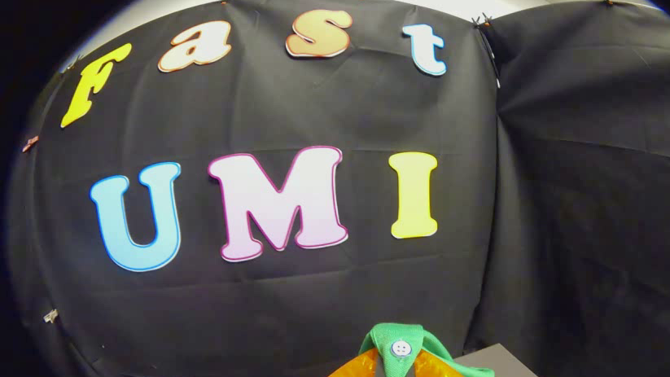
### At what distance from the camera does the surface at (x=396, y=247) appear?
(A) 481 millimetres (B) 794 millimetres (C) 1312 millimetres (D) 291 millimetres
B

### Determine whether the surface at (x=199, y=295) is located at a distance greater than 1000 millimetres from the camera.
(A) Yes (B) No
B

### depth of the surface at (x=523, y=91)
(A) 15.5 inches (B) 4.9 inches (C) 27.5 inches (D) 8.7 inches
C

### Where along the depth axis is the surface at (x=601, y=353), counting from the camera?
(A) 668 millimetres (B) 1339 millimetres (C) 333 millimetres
C

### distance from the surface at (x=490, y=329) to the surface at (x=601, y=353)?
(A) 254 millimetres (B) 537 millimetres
B

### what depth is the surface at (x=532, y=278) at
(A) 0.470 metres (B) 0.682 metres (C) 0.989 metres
B

